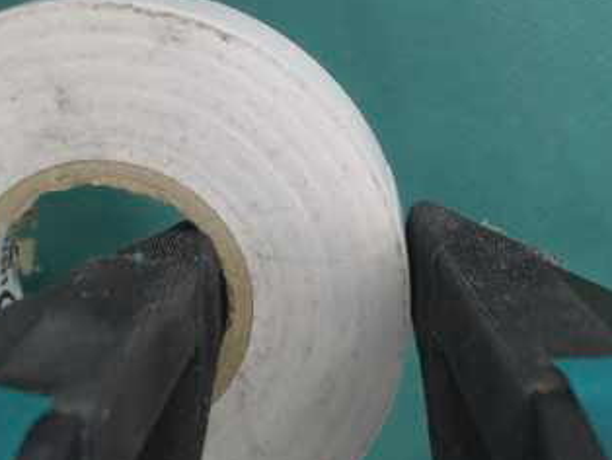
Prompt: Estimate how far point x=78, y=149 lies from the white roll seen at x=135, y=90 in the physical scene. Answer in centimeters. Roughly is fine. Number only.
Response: 1

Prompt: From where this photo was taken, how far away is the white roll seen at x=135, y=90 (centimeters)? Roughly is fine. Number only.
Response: 14

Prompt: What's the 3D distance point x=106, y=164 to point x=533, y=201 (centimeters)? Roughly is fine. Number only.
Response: 10

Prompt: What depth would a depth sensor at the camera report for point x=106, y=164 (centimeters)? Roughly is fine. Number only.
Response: 14

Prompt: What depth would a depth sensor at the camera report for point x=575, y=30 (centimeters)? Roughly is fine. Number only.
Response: 22

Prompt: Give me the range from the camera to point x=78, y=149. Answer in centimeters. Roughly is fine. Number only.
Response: 14

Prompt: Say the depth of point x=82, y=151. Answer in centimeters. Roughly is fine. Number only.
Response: 14

